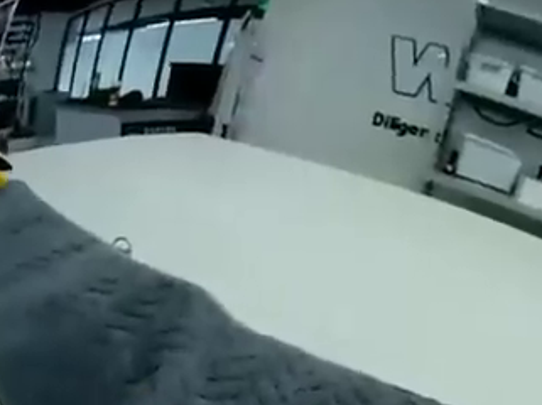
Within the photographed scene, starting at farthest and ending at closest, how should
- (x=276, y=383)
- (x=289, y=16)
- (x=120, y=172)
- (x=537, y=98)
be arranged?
(x=289, y=16)
(x=537, y=98)
(x=120, y=172)
(x=276, y=383)

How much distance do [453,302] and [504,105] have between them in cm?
234.0

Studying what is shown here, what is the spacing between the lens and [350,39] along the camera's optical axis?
2580mm

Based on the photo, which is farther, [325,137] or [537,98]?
[325,137]

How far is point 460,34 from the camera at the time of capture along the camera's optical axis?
215.9 centimetres

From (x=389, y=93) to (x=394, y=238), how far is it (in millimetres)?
2289

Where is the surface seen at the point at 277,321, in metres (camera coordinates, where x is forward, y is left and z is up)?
(0.275, -0.003, -0.094)

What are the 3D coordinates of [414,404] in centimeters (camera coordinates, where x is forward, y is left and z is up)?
(17.7, -8.1, -12.1)

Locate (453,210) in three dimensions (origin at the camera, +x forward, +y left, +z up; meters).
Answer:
(0.785, -0.437, -0.009)

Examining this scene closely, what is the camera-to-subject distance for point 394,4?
93.30 inches

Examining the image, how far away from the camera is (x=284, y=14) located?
2742mm

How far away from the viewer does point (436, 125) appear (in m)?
2.343

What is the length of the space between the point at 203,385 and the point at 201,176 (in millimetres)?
532

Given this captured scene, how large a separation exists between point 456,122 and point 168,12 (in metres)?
4.069

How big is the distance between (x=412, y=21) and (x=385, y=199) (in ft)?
7.369

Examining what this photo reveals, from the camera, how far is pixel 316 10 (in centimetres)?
263.9

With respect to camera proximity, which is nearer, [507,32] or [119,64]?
[507,32]

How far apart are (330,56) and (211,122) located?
1.060 meters

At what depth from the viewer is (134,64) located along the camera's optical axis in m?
4.766

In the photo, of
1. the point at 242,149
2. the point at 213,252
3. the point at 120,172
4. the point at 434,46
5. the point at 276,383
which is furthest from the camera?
the point at 434,46

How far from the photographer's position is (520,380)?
213 mm

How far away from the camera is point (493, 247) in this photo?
0.558 meters

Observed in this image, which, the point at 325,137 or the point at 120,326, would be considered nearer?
the point at 120,326
